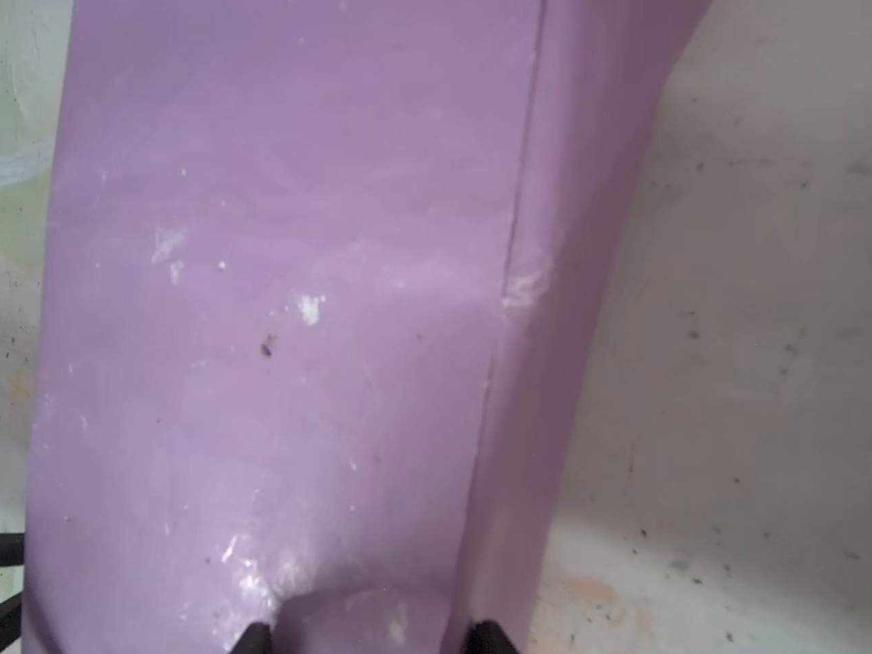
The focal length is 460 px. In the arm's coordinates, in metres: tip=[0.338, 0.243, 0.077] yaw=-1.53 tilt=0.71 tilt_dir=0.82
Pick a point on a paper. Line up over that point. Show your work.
Paper: pixel (296, 272)
Going straight down, the gripper lands at: (366, 649)
Offset right in the image: about -0.009 m
Offset up in the image: about 0.070 m
Image right, in the arm's axes = (cos(yaw), sin(yaw)) = (cos(-1.53), sin(-1.53)) = (0.041, -0.999)
Image up, in the arm's axes = (-sin(yaw), cos(yaw)) = (0.999, 0.041)
Move = offset right * image right + offset up * image up = -0.009 * (0.041, -0.999) + 0.070 * (0.999, 0.041) = (0.070, 0.012) m
New position = tip + move = (0.338, 0.243) + (0.070, 0.012) = (0.408, 0.255) m
Length of the move = sqrt(0.070^2 + 0.012^2) = 0.071 m
Lined up before the move (within 0.02 m)? 0.071 >= 0.02, so no
